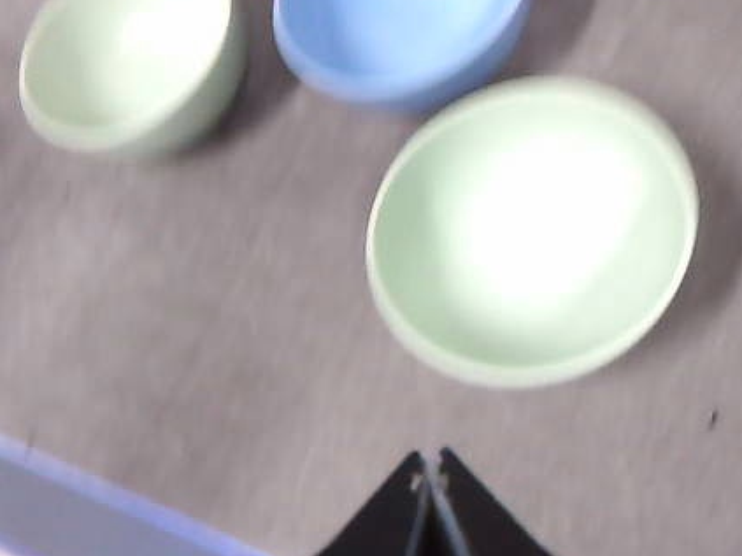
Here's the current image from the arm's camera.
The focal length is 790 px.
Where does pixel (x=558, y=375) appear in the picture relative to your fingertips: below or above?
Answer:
above
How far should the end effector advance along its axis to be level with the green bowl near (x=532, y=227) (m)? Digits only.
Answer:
0.26
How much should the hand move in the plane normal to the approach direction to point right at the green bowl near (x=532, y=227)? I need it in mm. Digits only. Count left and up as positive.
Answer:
(-50, -25)
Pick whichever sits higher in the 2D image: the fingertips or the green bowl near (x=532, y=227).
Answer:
the green bowl near (x=532, y=227)
